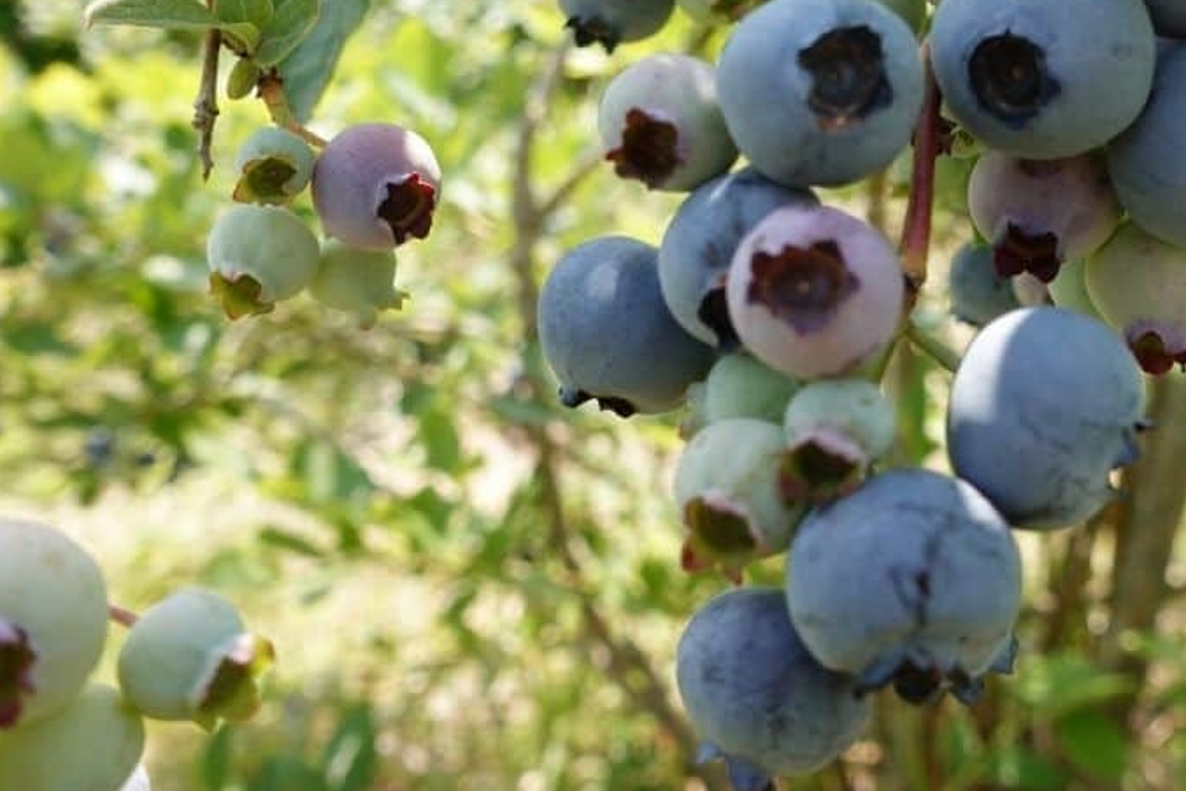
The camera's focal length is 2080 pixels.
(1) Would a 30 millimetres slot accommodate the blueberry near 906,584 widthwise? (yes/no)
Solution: Yes
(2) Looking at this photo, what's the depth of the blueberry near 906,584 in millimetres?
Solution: Maybe 125 millimetres.
